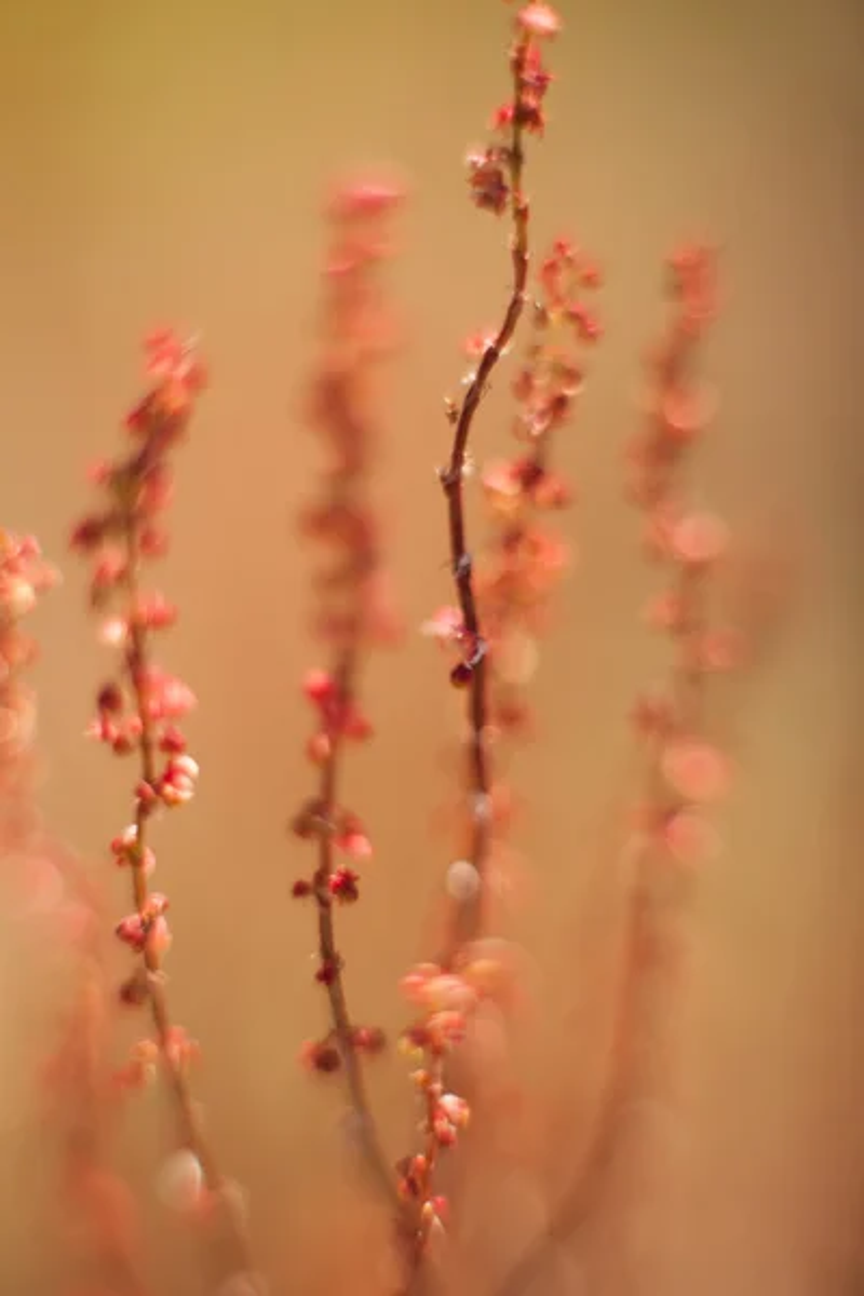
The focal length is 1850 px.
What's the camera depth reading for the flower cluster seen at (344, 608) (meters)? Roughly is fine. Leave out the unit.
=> 0.16
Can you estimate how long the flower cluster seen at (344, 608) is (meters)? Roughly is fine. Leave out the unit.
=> 0.08
